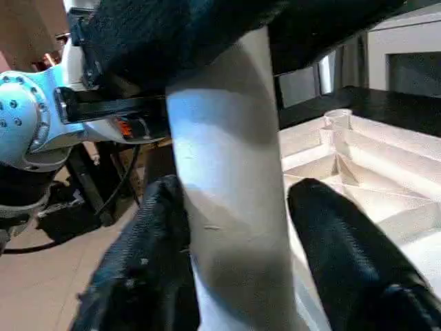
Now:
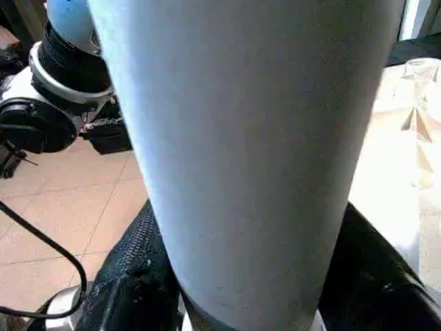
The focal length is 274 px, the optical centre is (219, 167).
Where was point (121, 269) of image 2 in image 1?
on the gripper
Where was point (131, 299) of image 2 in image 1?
on the gripper
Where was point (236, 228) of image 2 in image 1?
out of view
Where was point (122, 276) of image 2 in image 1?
on the gripper
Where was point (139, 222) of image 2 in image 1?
on the gripper
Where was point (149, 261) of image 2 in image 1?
on the gripper
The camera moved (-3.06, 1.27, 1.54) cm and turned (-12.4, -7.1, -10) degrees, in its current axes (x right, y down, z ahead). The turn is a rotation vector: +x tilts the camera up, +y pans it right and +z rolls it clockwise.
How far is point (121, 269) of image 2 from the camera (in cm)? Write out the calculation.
Match in image 1: it moves with the camera, so can't triangulate
Depth by eye ≈ 6.6 cm
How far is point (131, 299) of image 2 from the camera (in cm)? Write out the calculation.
Match in image 1: it moves with the camera, so can't triangulate
Depth by eye ≈ 6.2 cm
